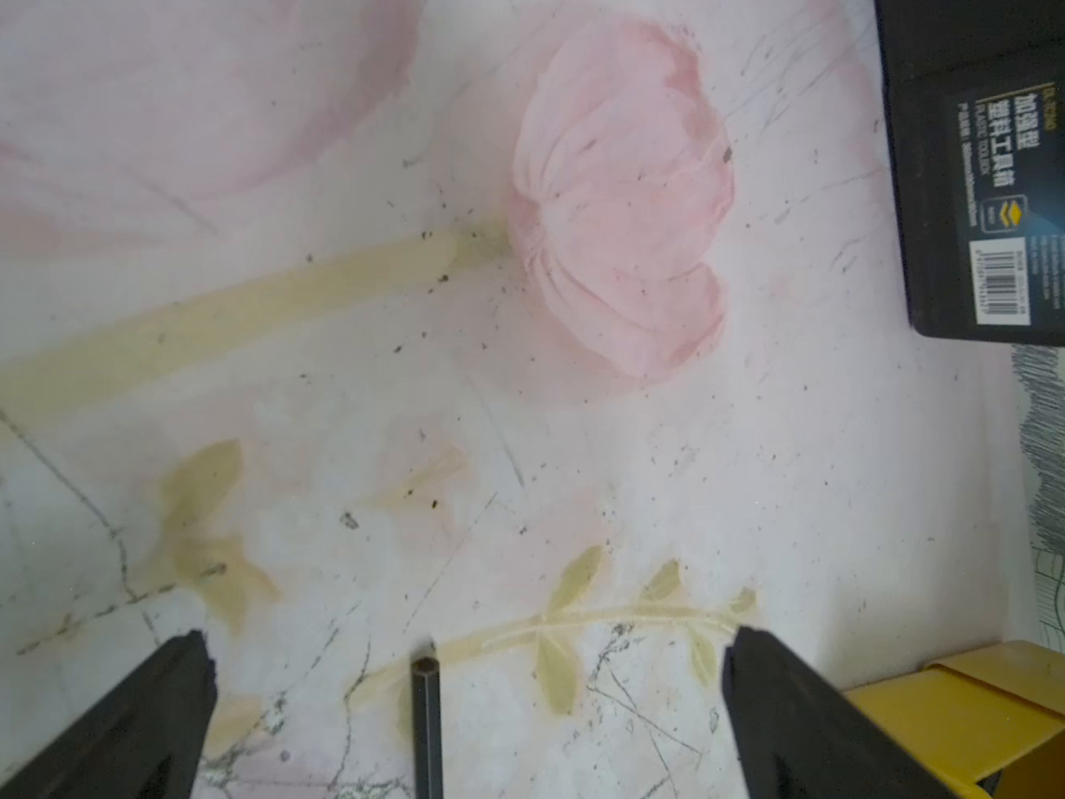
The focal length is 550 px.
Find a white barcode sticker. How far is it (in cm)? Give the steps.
Location: (1000, 284)
Endpoints: (997, 239), (1003, 325)
Apparent size = √((1003 − 997)² + (325 − 239)²) = 86 px
Actual size ≈ 4.0 cm
Distance from the camera = focal length × actual size ÷ apparent size = 550 × 4.0 ÷ 86 = 25.6 cm
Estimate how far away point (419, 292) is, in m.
0.137
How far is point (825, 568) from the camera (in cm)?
26.9
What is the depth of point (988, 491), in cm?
41.1
